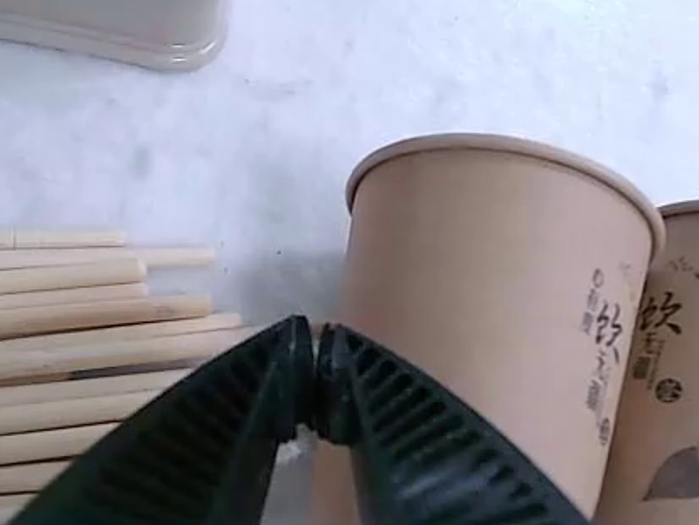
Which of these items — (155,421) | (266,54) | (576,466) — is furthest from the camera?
(266,54)

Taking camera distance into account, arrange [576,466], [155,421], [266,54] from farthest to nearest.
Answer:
[266,54] > [576,466] > [155,421]

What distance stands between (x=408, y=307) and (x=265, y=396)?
4.4 cm

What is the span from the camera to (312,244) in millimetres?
210

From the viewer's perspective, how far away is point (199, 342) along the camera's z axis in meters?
0.182

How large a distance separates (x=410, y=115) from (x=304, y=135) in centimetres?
3.8

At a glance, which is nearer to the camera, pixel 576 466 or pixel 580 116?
pixel 576 466

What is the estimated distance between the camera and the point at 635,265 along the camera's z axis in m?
0.160

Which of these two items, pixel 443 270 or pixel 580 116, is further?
pixel 580 116

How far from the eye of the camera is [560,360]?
14.5 cm

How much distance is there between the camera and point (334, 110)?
0.231 metres

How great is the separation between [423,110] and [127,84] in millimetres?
92

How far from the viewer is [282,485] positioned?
0.184 meters

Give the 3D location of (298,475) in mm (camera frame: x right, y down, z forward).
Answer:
(-12, 51, 185)

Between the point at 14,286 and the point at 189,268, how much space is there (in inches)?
1.62

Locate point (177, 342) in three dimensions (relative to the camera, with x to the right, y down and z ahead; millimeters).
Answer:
(-41, 19, 180)

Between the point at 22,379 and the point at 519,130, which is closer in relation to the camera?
the point at 22,379

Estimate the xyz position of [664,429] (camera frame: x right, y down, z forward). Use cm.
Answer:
(6.7, 3.5, 16.3)

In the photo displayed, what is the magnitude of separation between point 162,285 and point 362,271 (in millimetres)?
58

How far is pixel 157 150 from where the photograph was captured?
206 mm

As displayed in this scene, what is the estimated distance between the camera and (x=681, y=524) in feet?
0.504

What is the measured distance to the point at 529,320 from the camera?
0.477 feet

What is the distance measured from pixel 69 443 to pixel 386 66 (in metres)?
0.149
